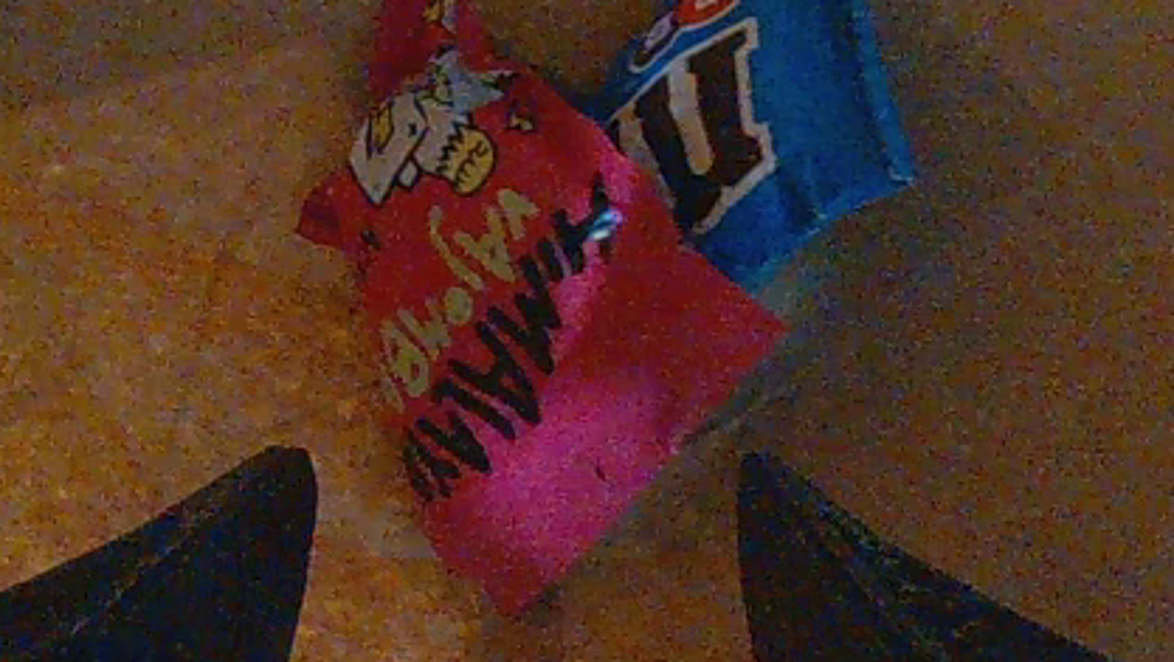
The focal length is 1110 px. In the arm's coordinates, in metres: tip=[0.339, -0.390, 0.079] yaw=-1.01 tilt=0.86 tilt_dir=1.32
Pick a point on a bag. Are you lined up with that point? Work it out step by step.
Bag: pixel (556, 333)
Where the gripper would land if lowered straight down: (653, 441)
Error right in the picture ≈ -0.014 m
Error up in the picture ≈ 0.016 m
Picture right, in the arm's axes = (cos(yaw), sin(yaw)) = (cos(-1.01), sin(-1.01)) = (0.532, -0.847)
Picture up, in the arm's axes = (-sin(yaw), cos(yaw)) = (0.847, 0.532)
Move = error right * picture right + error up * picture up = -0.014 * (0.532, -0.847) + 0.016 * (0.847, 0.532) = (0.006, 0.020) m
Target = tip + move = (0.339, -0.390) + (0.006, 0.020) = (0.345, -0.370) m
Distance to move = sqrt(0.006^2 + 0.020^2) = 0.021 m
Lined up (within 0.02 m)? 0.021 >= 0.02, so no
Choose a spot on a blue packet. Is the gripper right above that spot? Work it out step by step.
Blue packet: pixel (750, 100)
Where the gripper would land if lowered straight down: (653, 441)
Error right in the picture ≈ 0.011 m
Error up in the picture ≈ 0.050 m
Picture right, in the arm's axes = (cos(yaw), sin(yaw)) = (cos(-1.01), sin(-1.01)) = (0.532, -0.847)
Picture up, in the arm's axes = (-sin(yaw), cos(yaw)) = (0.847, 0.532)
Move = error right * picture right + error up * picture up = 0.011 * (0.532, -0.847) + 0.050 * (0.847, 0.532) = (0.048, 0.017) m
Target = tip + move = (0.339, -0.390) + (0.048, 0.017) = (0.387, -0.373) m
Distance to move = sqrt(0.048^2 + 0.017^2) = 0.051 m
Lined up (within 0.02 m)? 0.051 >= 0.02, so no
